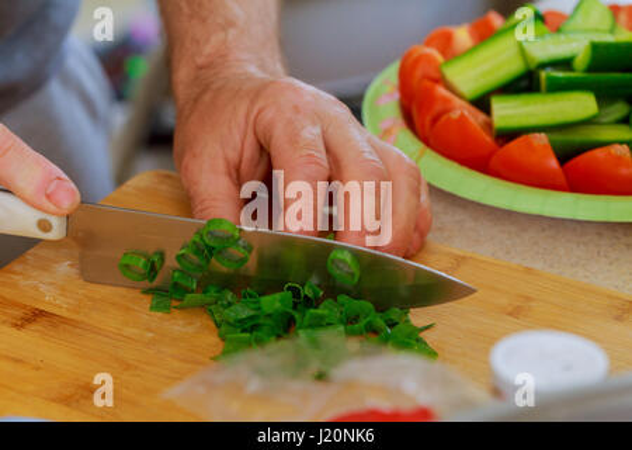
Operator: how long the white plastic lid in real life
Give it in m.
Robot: 0.053m
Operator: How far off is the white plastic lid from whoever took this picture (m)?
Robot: 0.547m
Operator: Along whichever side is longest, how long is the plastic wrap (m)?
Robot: 0.154m
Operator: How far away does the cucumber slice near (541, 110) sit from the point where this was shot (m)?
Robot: 0.791m
